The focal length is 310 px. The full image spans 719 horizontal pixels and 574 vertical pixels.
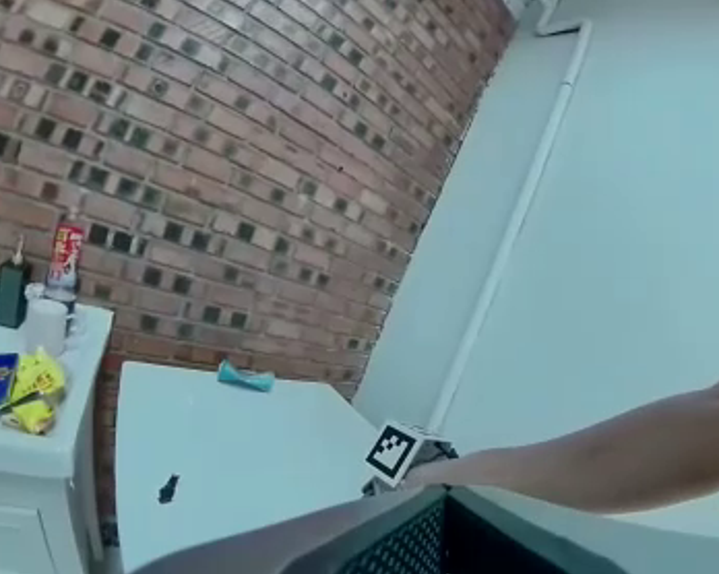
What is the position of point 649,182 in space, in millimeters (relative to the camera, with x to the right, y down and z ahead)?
(712, -308, 574)

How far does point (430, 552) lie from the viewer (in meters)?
0.076

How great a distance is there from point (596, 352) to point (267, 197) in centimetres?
93.9

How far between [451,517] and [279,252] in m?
0.917

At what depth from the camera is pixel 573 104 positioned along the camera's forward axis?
826 mm

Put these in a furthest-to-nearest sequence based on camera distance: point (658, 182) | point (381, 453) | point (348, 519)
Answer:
point (658, 182)
point (381, 453)
point (348, 519)

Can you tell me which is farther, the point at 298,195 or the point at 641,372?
the point at 298,195

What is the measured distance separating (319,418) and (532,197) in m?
0.880

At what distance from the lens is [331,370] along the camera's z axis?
112.5 centimetres

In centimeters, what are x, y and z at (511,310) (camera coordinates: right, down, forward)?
(41.4, 5.8, 78.8)

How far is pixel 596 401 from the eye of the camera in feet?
1.762

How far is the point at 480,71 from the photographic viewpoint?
3.675 feet

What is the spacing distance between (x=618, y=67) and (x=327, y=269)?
3.929ft

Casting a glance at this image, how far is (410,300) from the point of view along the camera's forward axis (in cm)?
111.8

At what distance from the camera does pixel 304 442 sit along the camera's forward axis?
652 millimetres

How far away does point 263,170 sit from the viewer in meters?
0.861

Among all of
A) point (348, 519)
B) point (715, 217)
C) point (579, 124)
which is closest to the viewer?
point (348, 519)

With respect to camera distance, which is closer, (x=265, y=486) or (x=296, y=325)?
(x=265, y=486)

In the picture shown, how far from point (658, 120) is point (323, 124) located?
0.960 meters

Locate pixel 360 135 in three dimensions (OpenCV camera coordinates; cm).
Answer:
(-1.2, -47.3, 96.7)

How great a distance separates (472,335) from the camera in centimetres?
84.4

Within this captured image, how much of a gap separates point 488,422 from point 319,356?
2.003 feet

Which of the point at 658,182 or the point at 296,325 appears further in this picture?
the point at 296,325
